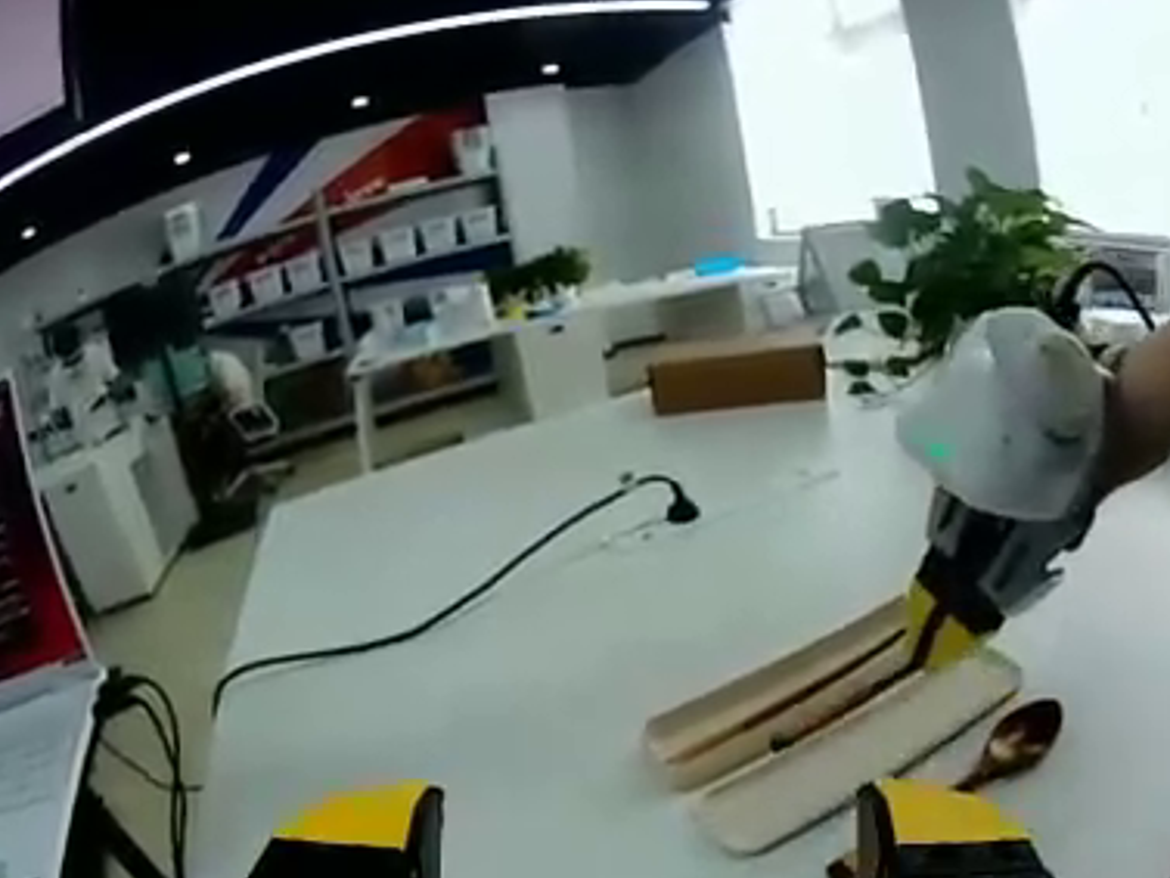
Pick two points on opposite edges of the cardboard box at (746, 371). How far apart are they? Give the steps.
True size ≈ 30.4 cm
Opposite edges: (649, 382), (825, 363)
Apparent size = √((825 − 649)² + (382 − 363)²) = 177 px
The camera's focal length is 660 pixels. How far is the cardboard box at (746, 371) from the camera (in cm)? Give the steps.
Depth = focal length × true size / apparent size = 660 × 30.4 / 177 = 113.4 cm
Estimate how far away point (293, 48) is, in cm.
317.5
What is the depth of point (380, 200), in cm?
492.6
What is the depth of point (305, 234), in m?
4.836
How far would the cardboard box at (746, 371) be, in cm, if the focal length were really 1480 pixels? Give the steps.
Depth = focal length × true size / apparent size = 1480 × 30.4 / 177 = 254.2 cm
